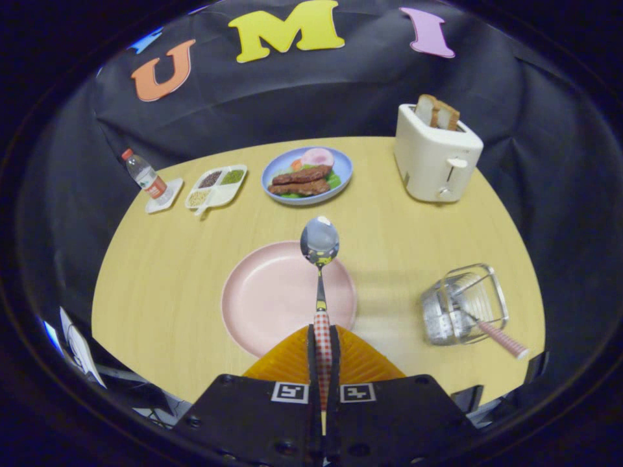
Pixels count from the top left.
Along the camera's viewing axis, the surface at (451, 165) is 0.270 meters out.
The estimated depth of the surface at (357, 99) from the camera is 0.526 meters.
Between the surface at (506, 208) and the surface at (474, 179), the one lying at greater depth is the surface at (506, 208).
